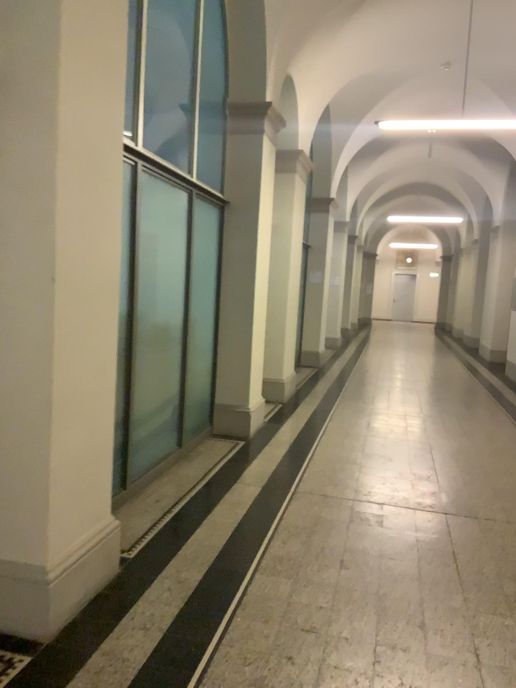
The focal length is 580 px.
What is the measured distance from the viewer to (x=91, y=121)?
2336 mm

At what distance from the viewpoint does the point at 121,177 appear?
10.7 feet

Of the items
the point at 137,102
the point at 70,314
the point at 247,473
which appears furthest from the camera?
the point at 247,473

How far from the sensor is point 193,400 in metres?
4.93

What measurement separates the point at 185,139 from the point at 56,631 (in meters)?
3.33

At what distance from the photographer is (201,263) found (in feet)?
15.3

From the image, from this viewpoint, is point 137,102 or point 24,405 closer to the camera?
point 24,405

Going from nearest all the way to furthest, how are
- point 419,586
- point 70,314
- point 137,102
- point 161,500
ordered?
point 70,314, point 419,586, point 137,102, point 161,500

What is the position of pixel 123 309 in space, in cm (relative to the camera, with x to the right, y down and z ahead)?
(-79, -16, 341)

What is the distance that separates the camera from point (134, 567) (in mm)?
2855

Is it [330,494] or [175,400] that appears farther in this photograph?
[175,400]

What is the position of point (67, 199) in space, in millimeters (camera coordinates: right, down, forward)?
(-730, -529, 2217)

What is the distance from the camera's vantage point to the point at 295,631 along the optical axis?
241cm

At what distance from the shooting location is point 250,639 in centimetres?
233

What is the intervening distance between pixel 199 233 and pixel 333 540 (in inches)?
99.0

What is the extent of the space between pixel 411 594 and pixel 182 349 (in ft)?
8.26

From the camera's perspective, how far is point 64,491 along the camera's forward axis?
7.72 feet

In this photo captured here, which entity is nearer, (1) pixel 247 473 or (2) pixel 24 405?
(2) pixel 24 405

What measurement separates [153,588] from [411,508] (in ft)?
6.22

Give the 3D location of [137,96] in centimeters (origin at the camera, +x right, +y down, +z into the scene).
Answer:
(-71, -142, 341)

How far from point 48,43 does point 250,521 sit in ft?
8.76

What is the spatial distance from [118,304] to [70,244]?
1.11 m

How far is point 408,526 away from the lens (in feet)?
11.5
